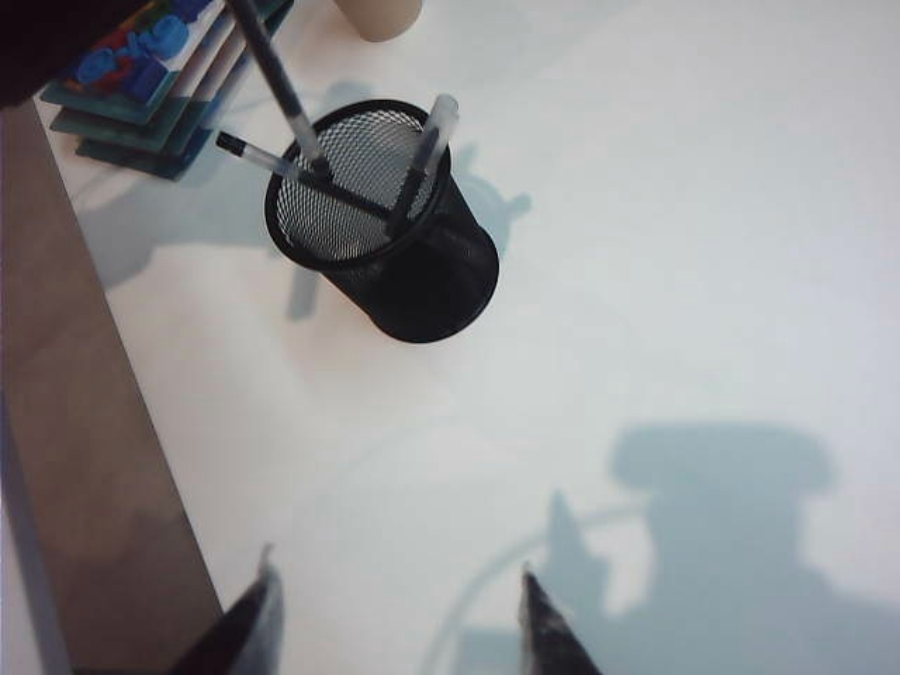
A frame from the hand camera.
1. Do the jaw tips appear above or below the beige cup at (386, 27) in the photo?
Below
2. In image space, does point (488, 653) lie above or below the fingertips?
Below
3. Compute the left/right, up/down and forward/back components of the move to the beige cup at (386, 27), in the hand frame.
Left 0.050 metres, up 0.031 metres and forward 0.431 metres
